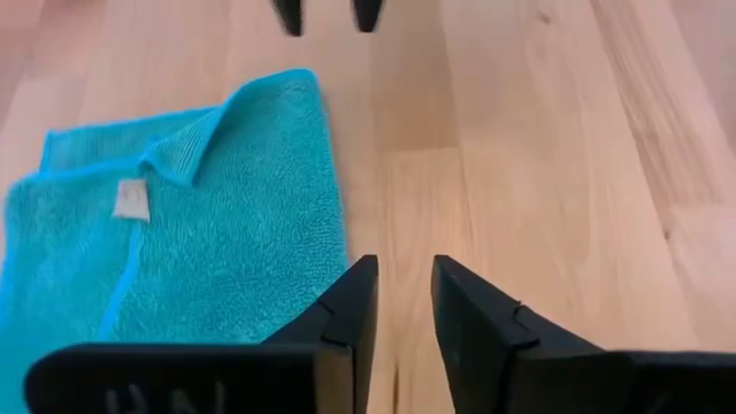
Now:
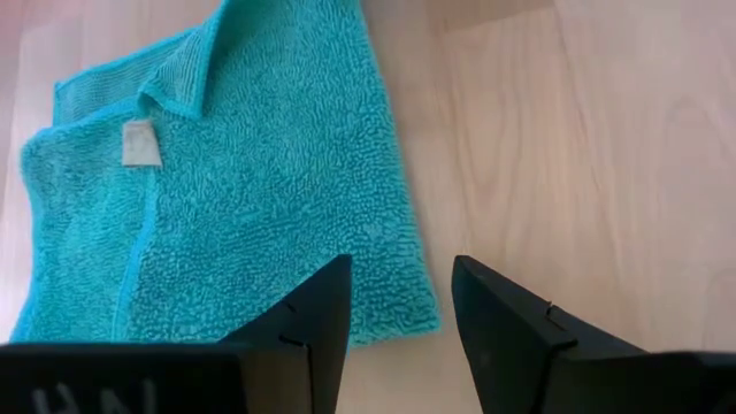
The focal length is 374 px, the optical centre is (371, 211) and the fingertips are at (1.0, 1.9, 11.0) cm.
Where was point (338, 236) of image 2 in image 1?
[292, 293]
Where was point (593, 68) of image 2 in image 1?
[480, 192]
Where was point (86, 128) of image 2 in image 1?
[80, 178]
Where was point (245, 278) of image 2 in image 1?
[213, 320]
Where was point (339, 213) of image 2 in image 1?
[295, 276]
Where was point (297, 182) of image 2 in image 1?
[264, 248]
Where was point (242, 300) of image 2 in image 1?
[209, 337]
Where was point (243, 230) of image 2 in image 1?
[215, 281]
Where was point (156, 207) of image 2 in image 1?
[140, 254]
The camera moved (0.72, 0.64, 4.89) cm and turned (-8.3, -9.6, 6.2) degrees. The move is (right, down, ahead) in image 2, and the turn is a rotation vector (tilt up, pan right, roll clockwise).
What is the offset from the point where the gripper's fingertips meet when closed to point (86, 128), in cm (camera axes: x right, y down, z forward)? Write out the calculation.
Match in image 1: (80, 178)
Lens distortion: small
Corrected for the turn = (80, 178) rotated by (8.3, 9.6, -6.2) degrees = (162, 155)
Shift in x = 162 - 86 = 76 px
Pixels from centre = 162 - 371 = -209 px
Depth = (focal length * move right - pixels from centre * move ahead) / shift = (374 * 0.72 - (-209) * 4.89) / 76 = (269.28 - (-1022.01)) / 76 = 1291.29 / 76 = 17.0 cm
Right of the camera = (x - centre x) * depth / focal length = (86 - 371) * 17.0 / 374 = -13.0 cm
Down from the camera = (y - centre y) * depth / focal length = (128 - 211) * 17.0 / 374 = -3.8 cm
Offset = (right, down, depth) - fingertips = (-13.0, -3.8, 17.0) - (1.0, 1.9, 11.0) = (-14.0, -5.7, 6.0) cm
Is that point where the fingertips would close? no
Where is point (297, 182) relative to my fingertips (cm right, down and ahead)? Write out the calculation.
Match in image 1: (264, 248)
Lens distortion: small
Corrected for the turn = (264, 248) rotated by (8.3, 9.6, -6.2) degrees = (331, 201)
Shift in x = 331 - 297 = 34 px
Pixels from centre = 331 - 371 = -40 px
Depth = (focal length * move right - pixels from centre * move ahead) / shift = (374 * 0.72 - (-40) * 4.89) / 34 = (269.28 - (-195.6)) / 34 = 464.88 / 34 = 13.7 cm
Right of the camera = (x - centre x) * depth / focal length = (297 - 371) * 13.7 / 374 = -2.7 cm
Down from the camera = (y - centre y) * depth / focal length = (182 - 211) * 13.7 / 374 = -1.1 cm
Offset = (right, down, depth) - fingertips = (-2.7, -1.1, 13.7) - (1.0, 1.9, 11.0) = (-3.7, -3.0, 2.7) cm
Is that point where the fingertips would close? no
